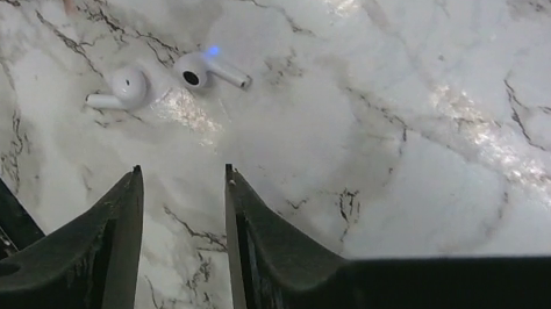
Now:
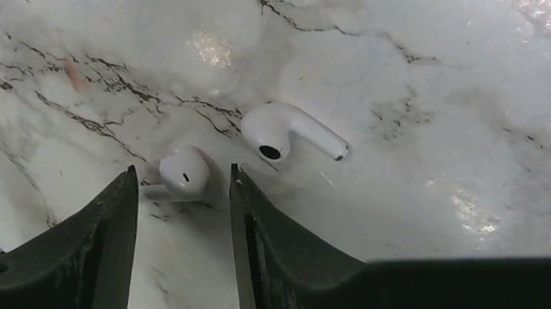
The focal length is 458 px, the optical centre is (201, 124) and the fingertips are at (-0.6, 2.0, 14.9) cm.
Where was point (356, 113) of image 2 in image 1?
[255, 62]
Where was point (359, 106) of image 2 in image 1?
[258, 57]
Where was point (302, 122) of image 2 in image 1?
[219, 64]
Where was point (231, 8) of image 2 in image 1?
out of view
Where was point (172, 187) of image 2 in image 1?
[117, 97]
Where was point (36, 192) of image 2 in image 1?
[12, 90]
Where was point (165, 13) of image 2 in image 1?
out of view
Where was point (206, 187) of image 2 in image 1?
[141, 103]
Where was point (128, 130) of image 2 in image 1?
[96, 51]
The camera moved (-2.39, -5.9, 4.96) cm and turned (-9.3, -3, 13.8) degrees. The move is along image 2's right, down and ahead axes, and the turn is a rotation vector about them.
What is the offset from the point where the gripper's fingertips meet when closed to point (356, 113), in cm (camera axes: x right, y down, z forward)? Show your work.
Same point in image 1: (255, 62)
Lens distortion: small
With the camera's turn undone = (255, 62) rotated by (9.3, 3, -13.8) degrees = (256, -31)
Disparity in y = -31 - 113 = -144 px
Pixels from centre = -31 - 124 = -155 px
Depth = (focal length * move down - pixels from centre * move ahead) / disparity = (458 * (-5.9) - (-155) * 4.96) / (-144) = (-2702.2 - (-768.8)) / (-144) = -1933.4 / (-144) = 13.4 cm
Right of the camera = (x - centre x) * depth / focal length = (356 - 201) * 13.4 / 458 = 4.5 cm
Down from the camera = (y - centre y) * depth / focal length = (113 - 124) * 13.4 / 458 = -0.3 cm
From the fingertips = (right, down, depth) - fingertips = (4.5, -0.3, 13.4) - (-0.6, 2.0, 14.9) = (5.1, -2.3, -1.5) cm
Between the fingers? no
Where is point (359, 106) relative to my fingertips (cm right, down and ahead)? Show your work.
Same point in image 1: (258, 57)
Lens distortion: small
With the camera's turn undone = (258, 57) rotated by (9.3, 3, -13.8) degrees = (257, -37)
Disparity in y = -37 - 106 = -143 px
Pixels from centre = -37 - 124 = -161 px
Depth = (focal length * move down - pixels from centre * move ahead) / disparity = (458 * (-5.9) - (-161) * 4.96) / (-143) = (-2702.2 - (-798.56)) / (-143) = -1903.64 / (-143) = 13.3 cm
Right of the camera = (x - centre x) * depth / focal length = (359 - 201) * 13.3 / 458 = 4.6 cm
Down from the camera = (y - centre y) * depth / focal length = (106 - 124) * 13.3 / 458 = -0.5 cm
From the fingertips = (right, down, depth) - fingertips = (4.6, -0.5, 13.3) - (-0.6, 2.0, 14.9) = (5.2, -2.5, -1.6) cm
Between the fingers? no
